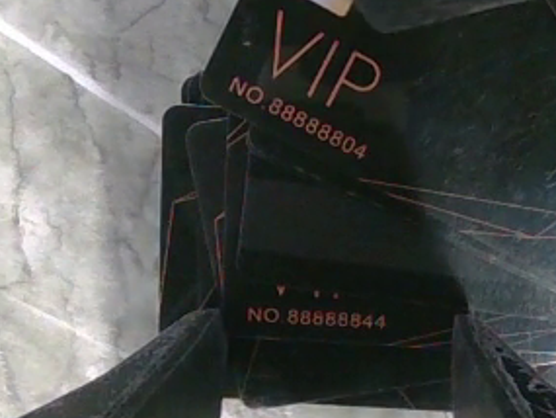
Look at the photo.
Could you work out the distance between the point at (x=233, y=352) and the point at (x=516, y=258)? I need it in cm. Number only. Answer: 5.4
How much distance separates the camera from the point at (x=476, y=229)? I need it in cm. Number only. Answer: 14.7
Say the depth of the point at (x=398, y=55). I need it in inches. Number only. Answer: 5.5
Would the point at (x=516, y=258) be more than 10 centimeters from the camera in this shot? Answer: Yes
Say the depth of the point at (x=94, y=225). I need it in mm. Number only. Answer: 159
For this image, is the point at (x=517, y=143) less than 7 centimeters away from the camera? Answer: No
